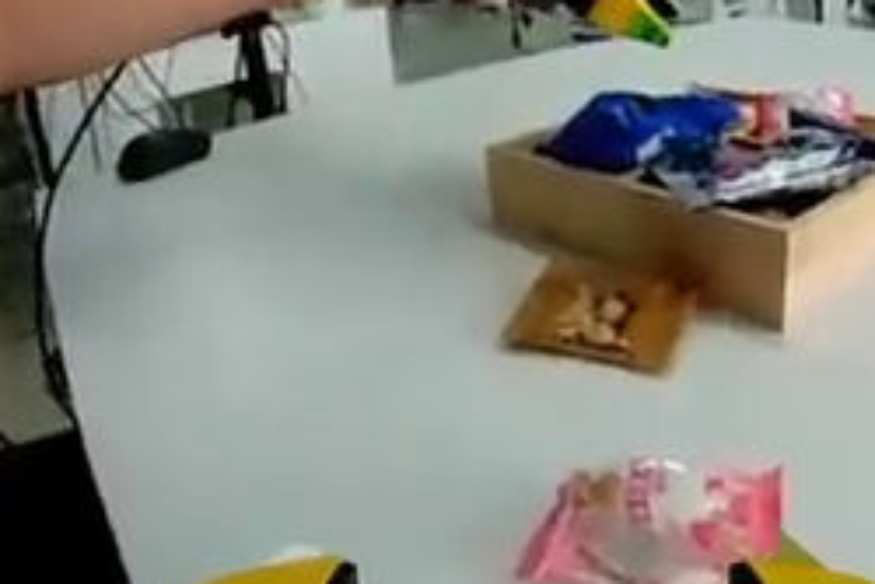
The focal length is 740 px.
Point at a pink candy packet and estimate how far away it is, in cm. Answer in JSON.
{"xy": [638, 522], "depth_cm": 17.6}
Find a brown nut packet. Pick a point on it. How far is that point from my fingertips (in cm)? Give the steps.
Where the fingertips would meet: pixel (606, 530), depth ≈ 12.8 cm
Brown nut packet: pixel (582, 312), depth ≈ 31.0 cm
Ahead = object depth − fingertip depth = 31.0 − 12.8 = 18.2 cm
Right of the fingertips ≈ 0.5 cm
Down from the fingertips ≈ -2.0 cm
Distance = √(ahead² + right² + down²) = √(18.2² + 0.5² + (-2.0)²) = 18.3 cm
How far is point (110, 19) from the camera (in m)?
0.323
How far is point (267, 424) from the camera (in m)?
0.262
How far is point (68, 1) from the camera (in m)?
0.304
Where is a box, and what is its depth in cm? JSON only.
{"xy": [754, 267], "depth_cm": 29.9}
